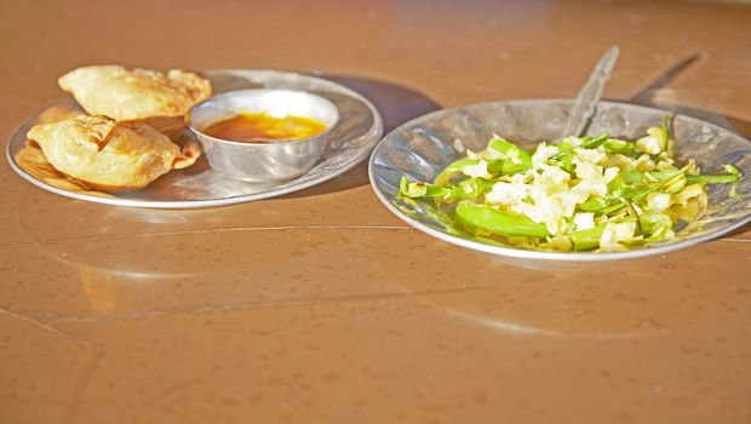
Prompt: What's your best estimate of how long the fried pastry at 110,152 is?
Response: approximately 0.093 m

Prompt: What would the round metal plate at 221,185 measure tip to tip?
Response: approximately 0.206 m

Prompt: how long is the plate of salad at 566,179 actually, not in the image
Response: approximately 0.203 m

